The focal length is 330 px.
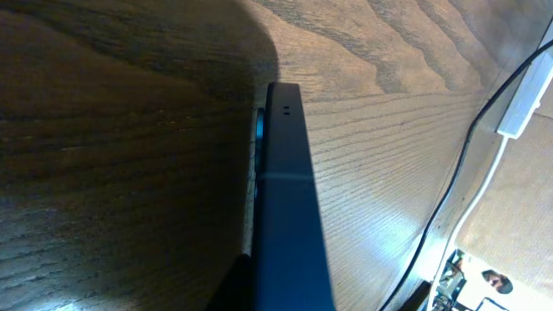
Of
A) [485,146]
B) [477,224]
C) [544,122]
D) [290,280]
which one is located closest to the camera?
[290,280]

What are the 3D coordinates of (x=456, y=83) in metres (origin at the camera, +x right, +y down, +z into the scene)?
(0.118, -0.048, 0.214)

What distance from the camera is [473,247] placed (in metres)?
0.887

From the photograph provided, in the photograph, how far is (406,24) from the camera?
12.8 centimetres

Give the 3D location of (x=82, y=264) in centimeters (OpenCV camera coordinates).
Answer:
(-4.1, 2.3, 6.8)

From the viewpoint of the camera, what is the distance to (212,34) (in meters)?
0.068

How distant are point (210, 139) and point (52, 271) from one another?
0.042m

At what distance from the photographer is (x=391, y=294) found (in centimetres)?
39.0

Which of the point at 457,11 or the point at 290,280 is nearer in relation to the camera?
the point at 290,280

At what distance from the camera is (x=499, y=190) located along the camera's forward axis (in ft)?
2.707

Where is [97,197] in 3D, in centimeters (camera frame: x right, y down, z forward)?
(-3.6, 0.8, 6.4)

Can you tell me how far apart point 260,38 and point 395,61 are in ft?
0.257

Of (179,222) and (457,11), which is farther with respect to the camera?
(457,11)

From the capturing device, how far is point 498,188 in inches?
32.47

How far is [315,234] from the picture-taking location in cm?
5.1

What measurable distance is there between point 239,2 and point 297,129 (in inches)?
1.16

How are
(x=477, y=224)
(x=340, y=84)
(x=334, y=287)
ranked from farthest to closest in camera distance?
(x=477, y=224) > (x=334, y=287) > (x=340, y=84)

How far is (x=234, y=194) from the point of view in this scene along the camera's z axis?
95 millimetres

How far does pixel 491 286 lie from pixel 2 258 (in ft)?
9.093

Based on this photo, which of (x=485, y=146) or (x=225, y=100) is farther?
(x=485, y=146)

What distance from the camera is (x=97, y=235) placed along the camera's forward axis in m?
0.068

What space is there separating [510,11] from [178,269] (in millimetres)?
279

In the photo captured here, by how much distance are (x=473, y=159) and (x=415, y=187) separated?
0.696 ft
